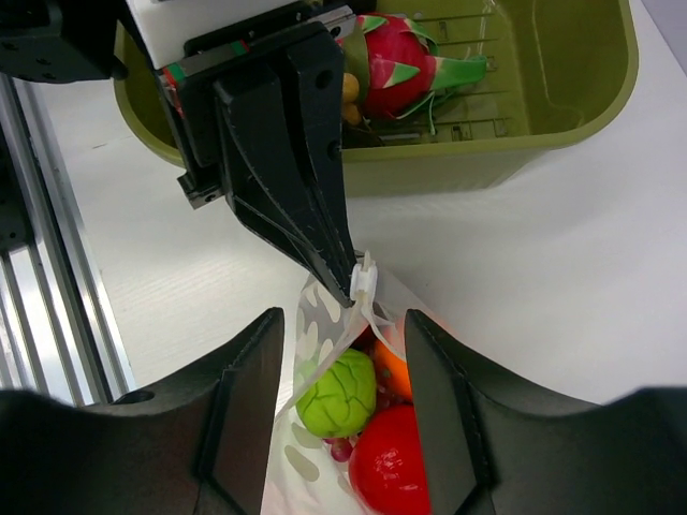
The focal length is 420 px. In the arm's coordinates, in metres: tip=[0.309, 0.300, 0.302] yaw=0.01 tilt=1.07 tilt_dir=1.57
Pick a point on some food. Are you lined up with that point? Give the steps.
Food: at (337, 407)
Spot straight below the gripper: (341, 326)
Error right in the picture ≈ -0.002 m
Error up in the picture ≈ -0.054 m
Picture right, in the arm's axes = (cos(yaw), sin(yaw)) = (cos(0.01), sin(0.01)) = (1.000, 0.010)
Picture up, in the arm's axes = (-sin(yaw), cos(yaw)) = (-0.010, 1.000)
Move = error right × picture right + error up × picture up = -0.002 × (1.000, 0.010) + (-0.054) × (-0.010, 1.000) = (-0.001, -0.054) m
Goal = tip + move = (0.309, 0.300) + (-0.001, -0.054) = (0.308, 0.246) m
Length of the move = √((-0.001)² + (-0.054)²) = 0.054 m
Lined up (within 0.02 m)? 0.054 ≥ 0.02, so no
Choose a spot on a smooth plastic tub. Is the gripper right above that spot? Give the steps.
Smooth plastic tub: at (564, 58)
Spot straight below the gripper: (341, 326)
Error right in the picture ≈ 0.209 m
Error up in the picture ≈ 0.252 m
Picture right, in the arm's axes = (cos(yaw), sin(yaw)) = (cos(0.01), sin(0.01)) = (1.000, 0.010)
Picture up, in the arm's axes = (-sin(yaw), cos(yaw)) = (-0.010, 1.000)
Move = error right × picture right + error up × picture up = 0.209 × (1.000, 0.010) + 0.252 × (-0.010, 1.000) = (0.206, 0.254) m
Goal = tip + move = (0.309, 0.300) + (0.206, 0.254) = (0.515, 0.554) m
Length of the move = √(0.206² + 0.254²) = 0.327 m
Lined up (within 0.02 m)? 0.327 ≥ 0.02, so no
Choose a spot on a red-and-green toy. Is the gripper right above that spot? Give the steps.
Red-and-green toy: at (394, 61)
Spot straight below the gripper: (341, 326)
Error right in the picture ≈ 0.047 m
Error up in the picture ≈ 0.236 m
Picture right, in the arm's axes = (cos(yaw), sin(yaw)) = (cos(0.01), sin(0.01)) = (1.000, 0.010)
Picture up, in the arm's axes = (-sin(yaw), cos(yaw)) = (-0.010, 1.000)
Move = error right × picture right + error up × picture up = 0.047 × (1.000, 0.010) + 0.236 × (-0.010, 1.000) = (0.045, 0.236) m
Goal = tip + move = (0.309, 0.300) + (0.045, 0.236) = (0.354, 0.536) m
Length of the move = √(0.045² + 0.236²) = 0.240 m
Lined up (within 0.02 m)? 0.240 ≥ 0.02, so no
